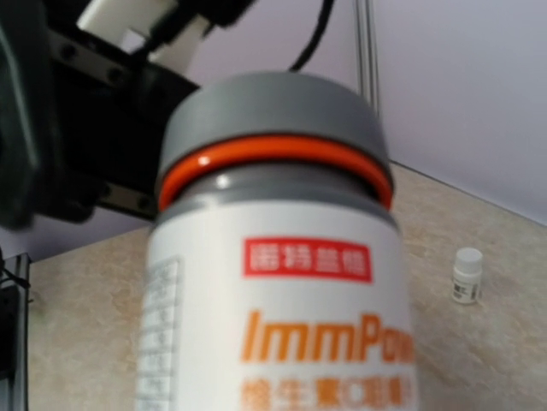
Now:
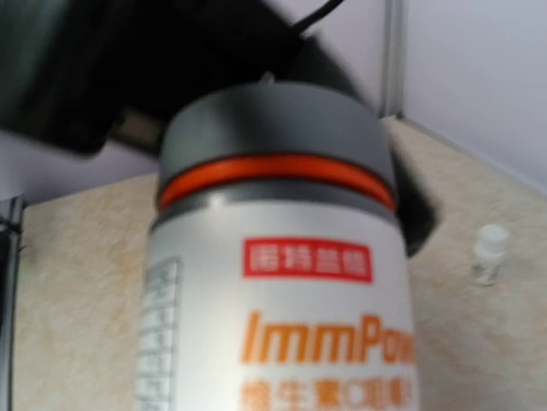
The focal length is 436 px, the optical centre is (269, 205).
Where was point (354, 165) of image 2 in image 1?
moved
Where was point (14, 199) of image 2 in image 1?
[19, 257]
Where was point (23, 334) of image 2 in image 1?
[36, 379]
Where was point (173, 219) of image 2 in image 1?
moved
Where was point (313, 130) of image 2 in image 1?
moved
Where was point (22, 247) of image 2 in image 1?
[30, 300]
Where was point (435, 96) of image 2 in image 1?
[412, 134]
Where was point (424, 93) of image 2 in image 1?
[402, 132]
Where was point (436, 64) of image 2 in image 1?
[410, 104]
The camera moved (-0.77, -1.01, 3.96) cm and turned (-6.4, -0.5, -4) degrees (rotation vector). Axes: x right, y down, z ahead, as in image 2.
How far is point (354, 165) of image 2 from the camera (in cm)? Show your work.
Match in image 1: it moved, so can't triangulate
Depth ≈ 6.9 cm
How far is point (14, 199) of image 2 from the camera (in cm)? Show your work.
Match in image 1: (19, 257)
Lens distortion: too large to triangulate
Depth ≈ 66.7 cm
